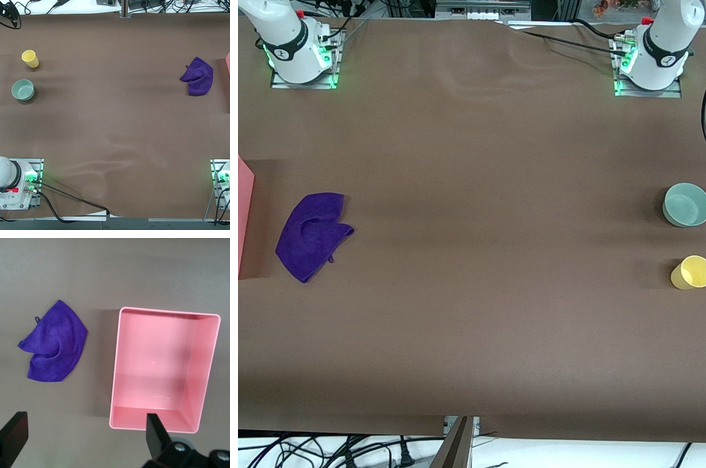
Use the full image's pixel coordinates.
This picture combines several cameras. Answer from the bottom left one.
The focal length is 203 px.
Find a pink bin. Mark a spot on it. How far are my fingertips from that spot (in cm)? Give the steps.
Where the fingertips would meet: pixel (89, 417), depth ≈ 16.4 cm
Pink bin: pixel (158, 363), depth ≈ 59.6 cm
Ahead = object depth − fingertip depth = 59.6 − 16.4 = 43.2 cm
Right of the fingertips ≈ 17.7 cm
Down from the fingertips ≈ 0.0 cm
Distance = √(ahead² + right² + down²) = √(43.2² + 17.7² + 0.0²) = 46.7 cm
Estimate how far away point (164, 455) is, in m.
0.099
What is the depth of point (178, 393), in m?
0.618
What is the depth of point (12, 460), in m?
0.126
